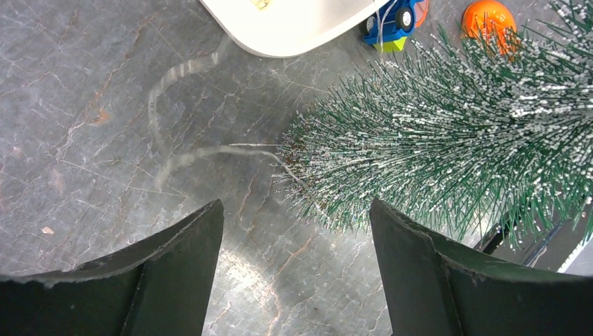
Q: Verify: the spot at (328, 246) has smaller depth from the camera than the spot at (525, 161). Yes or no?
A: no
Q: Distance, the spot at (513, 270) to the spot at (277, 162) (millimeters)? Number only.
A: 309
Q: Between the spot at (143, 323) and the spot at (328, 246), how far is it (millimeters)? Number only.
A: 326
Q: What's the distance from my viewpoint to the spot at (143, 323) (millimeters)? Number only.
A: 72
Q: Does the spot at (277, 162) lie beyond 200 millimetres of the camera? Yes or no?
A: yes
